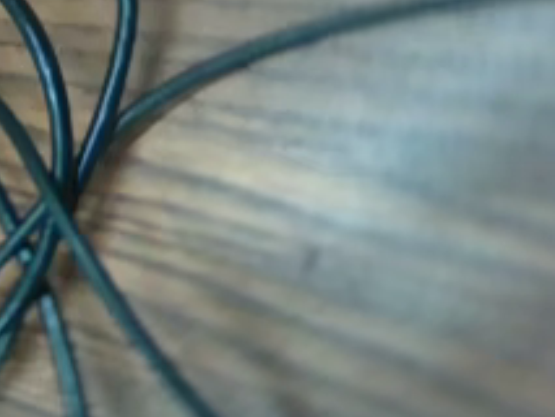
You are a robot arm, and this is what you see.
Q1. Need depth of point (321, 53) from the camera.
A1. Estimated at 18.8 centimetres.

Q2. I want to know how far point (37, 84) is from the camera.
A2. 20.4 centimetres.

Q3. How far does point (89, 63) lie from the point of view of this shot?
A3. Point (89, 63) sits about 20.1 centimetres away.

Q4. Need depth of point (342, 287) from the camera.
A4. Its depth is about 18.8 centimetres.

